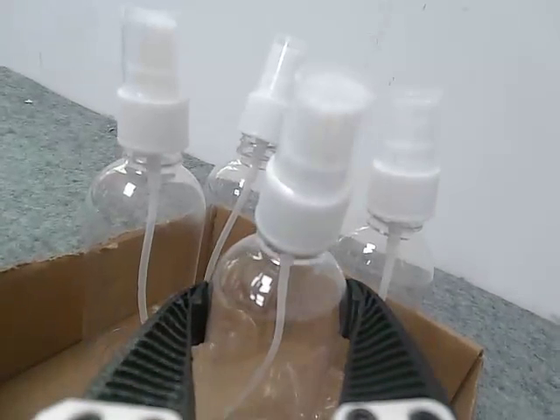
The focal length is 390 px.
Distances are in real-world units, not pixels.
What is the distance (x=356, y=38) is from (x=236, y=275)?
0.261 m

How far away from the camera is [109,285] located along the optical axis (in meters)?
0.185

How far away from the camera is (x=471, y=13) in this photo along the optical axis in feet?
0.897

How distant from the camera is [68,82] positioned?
491mm

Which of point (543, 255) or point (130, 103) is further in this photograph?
point (543, 255)

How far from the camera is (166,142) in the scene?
0.126 m

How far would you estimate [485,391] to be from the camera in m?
0.222

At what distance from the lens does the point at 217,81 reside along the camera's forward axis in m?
0.386

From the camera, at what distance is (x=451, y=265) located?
330 millimetres

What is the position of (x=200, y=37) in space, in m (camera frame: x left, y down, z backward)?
(0.085, -0.167, -0.381)

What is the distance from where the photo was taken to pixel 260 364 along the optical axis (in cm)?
12.3

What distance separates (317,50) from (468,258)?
0.697 ft

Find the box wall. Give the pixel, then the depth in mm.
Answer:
(61, 298), 166 mm

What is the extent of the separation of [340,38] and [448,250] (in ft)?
0.639

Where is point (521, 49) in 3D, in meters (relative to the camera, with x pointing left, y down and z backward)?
(-0.156, -0.108, -0.265)

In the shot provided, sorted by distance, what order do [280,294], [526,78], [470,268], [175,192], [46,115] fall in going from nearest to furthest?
[280,294], [175,192], [526,78], [470,268], [46,115]

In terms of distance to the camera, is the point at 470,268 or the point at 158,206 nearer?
the point at 158,206

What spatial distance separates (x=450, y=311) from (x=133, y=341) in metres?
0.248
